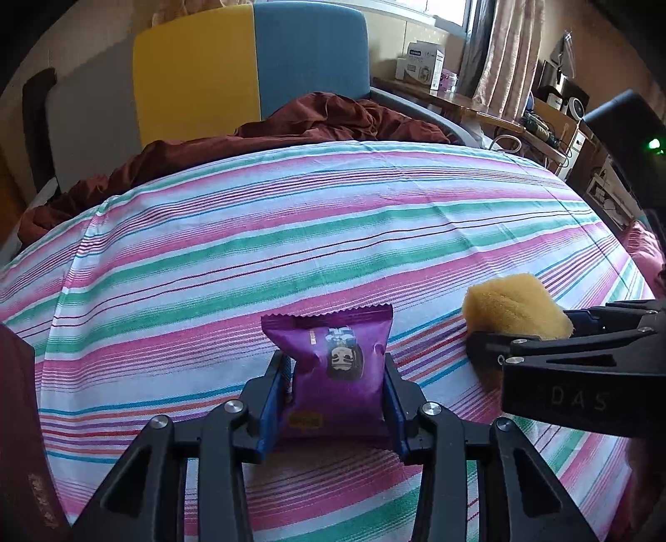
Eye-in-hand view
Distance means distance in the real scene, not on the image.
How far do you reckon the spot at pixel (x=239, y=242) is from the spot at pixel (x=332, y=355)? Close to 11.3 cm.
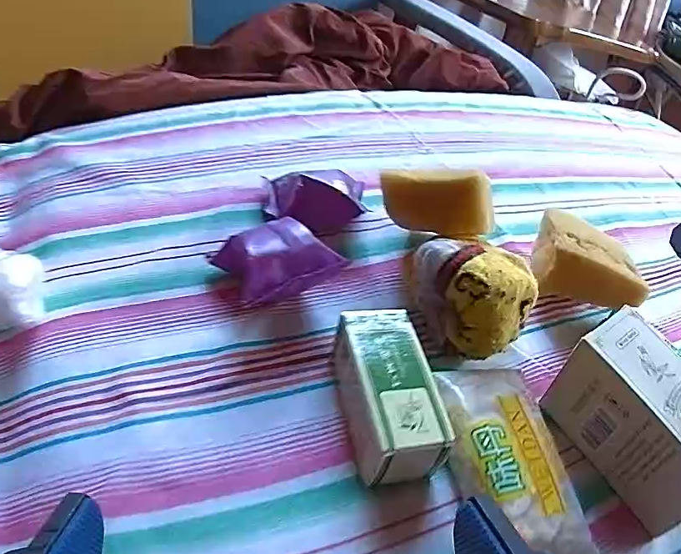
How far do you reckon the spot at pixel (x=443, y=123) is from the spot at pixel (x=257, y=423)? Close to 34.0 cm.
